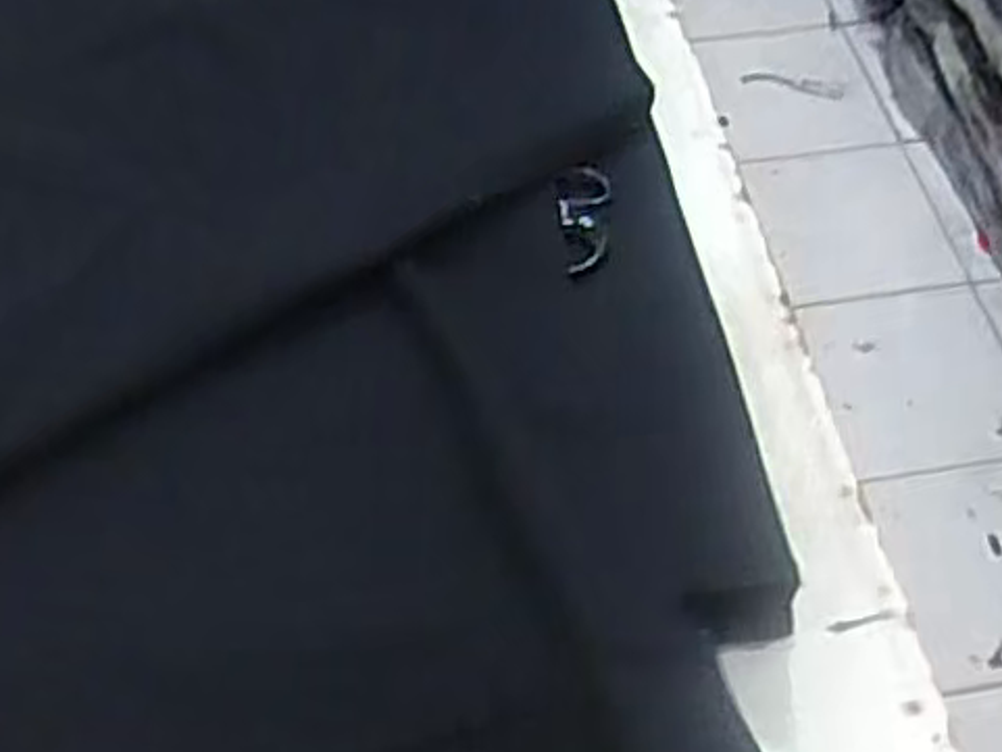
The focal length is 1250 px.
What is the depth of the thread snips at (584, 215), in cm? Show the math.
Endpoints: (584, 165), (584, 277)
Actual size: about 6.4 cm
Size in the image = 277 - 165 = 112 px
Distance = focal length * actual size / size in the image = 1250 * 6.4 / 112 = 71.4 cm
